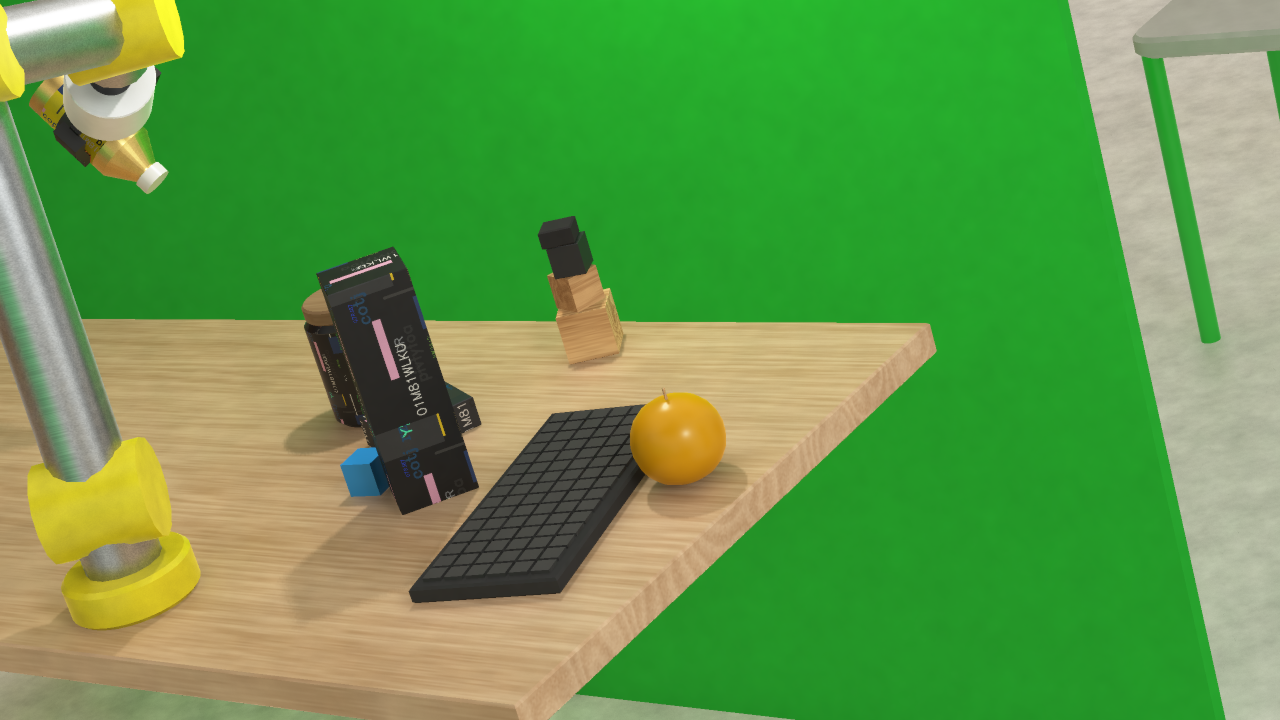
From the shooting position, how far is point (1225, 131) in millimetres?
4480

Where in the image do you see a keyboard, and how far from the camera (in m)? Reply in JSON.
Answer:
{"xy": [540, 511], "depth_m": 2.106}

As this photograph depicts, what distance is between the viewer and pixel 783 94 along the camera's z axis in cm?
267.0

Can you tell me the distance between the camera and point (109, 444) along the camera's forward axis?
2145mm

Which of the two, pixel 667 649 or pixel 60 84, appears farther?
pixel 667 649

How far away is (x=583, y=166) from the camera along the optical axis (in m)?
2.870

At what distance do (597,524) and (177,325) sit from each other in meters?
0.929

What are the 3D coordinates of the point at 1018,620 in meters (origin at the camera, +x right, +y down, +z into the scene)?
(0.404, 0.278, 2.817)

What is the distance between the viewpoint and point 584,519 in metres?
2.069

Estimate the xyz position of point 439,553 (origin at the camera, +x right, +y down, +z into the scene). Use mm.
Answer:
(-159, 154, 2092)

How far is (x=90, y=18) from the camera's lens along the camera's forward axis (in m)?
2.186

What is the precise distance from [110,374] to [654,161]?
2.019ft

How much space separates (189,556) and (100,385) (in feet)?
0.533

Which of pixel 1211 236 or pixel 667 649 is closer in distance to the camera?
pixel 667 649

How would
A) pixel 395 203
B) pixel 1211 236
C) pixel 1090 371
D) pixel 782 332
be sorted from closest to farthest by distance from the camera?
pixel 782 332
pixel 1090 371
pixel 395 203
pixel 1211 236

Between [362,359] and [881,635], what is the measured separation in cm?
97.1

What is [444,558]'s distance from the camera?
2.074m

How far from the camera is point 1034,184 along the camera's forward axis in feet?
8.363
